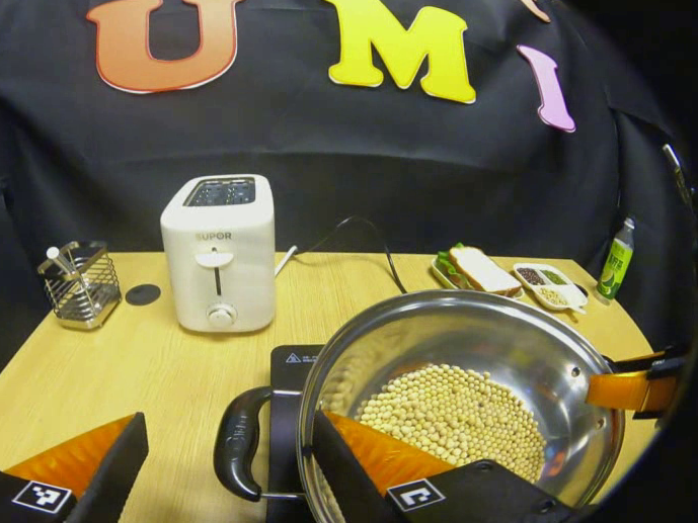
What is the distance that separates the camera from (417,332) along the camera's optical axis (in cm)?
25.3

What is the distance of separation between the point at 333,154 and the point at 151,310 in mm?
436

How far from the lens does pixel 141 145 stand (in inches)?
17.47

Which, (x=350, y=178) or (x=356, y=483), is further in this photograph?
(x=350, y=178)

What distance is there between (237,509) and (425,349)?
0.670ft

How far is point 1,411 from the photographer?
13.6cm

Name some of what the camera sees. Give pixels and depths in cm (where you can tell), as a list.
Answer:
- steel pot (480, 334): 26.7 cm
- wire utensil holder (81, 283)
- white toaster (218, 253): 28.5 cm
- black induction cooktop (288, 369): 25.8 cm

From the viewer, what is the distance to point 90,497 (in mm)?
46

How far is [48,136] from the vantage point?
352 mm

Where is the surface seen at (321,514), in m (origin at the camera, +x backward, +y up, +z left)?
(-0.097, -0.118, -0.002)

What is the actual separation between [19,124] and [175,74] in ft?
1.071

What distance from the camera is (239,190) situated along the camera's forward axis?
36.6 cm

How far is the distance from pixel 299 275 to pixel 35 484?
45.9 centimetres

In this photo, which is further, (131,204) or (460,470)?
(131,204)

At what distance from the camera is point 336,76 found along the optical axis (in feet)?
1.674

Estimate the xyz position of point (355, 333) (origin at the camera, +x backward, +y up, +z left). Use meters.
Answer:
(-0.211, -0.053, -0.006)

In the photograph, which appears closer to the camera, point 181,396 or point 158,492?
point 158,492

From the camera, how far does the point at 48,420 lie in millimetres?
159
